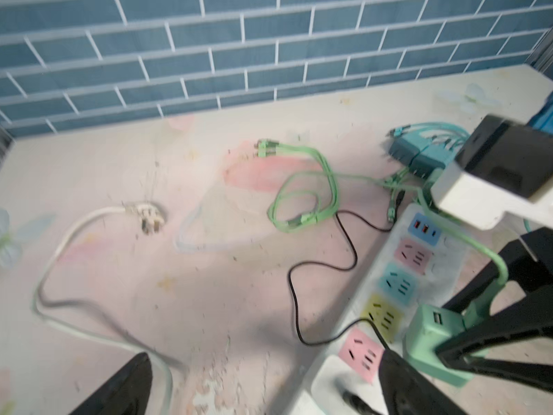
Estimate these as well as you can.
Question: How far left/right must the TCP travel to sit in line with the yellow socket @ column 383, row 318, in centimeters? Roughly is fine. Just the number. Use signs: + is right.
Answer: 13

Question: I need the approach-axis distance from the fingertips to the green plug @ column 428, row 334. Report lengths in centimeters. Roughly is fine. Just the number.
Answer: 5

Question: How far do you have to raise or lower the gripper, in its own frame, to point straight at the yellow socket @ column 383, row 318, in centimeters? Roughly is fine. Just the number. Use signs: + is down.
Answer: 10

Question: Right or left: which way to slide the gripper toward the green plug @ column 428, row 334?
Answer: right

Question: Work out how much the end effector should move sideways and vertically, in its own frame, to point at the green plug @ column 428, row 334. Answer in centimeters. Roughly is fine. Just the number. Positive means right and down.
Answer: [12, 5]

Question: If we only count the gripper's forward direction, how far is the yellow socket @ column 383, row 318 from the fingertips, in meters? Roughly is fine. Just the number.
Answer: 0.11

